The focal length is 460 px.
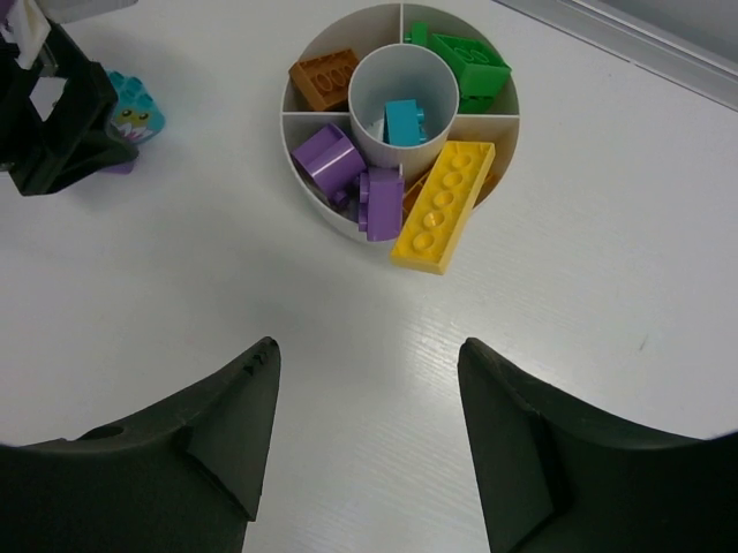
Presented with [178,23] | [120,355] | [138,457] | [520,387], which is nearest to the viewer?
[138,457]

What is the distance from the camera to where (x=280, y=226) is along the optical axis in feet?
1.197

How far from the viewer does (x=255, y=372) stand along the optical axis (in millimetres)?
117

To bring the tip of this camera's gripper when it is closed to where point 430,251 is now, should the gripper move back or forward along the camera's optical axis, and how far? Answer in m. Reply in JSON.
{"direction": "forward", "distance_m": 0.101}

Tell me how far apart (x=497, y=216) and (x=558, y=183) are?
58mm

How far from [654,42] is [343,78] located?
0.301 meters

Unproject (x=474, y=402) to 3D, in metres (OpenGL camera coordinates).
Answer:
(0.028, -0.035, -0.127)

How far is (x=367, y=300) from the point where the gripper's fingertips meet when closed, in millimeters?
212

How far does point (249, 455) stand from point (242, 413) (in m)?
0.014

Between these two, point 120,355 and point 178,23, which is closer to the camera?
point 120,355

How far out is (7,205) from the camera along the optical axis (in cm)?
36.4

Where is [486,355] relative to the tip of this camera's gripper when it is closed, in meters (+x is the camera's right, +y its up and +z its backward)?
(0.033, 0.002, 0.024)

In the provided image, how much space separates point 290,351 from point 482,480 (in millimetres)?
256

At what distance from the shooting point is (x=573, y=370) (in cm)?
35.6

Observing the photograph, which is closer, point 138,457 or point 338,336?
point 138,457

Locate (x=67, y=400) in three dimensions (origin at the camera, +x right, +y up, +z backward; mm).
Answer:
(-241, -95, -351)

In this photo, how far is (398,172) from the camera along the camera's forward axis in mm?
269

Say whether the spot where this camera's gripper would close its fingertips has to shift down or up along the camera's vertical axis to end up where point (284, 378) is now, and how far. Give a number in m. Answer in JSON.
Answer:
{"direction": "down", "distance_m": 0.054}

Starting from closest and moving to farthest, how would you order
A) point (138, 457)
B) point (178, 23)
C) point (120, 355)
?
point (138, 457), point (120, 355), point (178, 23)

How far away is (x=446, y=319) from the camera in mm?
359

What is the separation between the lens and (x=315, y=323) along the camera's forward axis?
358mm

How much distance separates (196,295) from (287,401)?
0.111 m

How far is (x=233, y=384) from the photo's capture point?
0.337 feet

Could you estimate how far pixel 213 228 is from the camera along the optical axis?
1.195ft

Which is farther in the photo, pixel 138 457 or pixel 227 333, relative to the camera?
pixel 227 333

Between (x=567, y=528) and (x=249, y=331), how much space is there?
1.038ft

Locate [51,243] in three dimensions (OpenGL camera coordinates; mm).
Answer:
(-261, 29, -362)
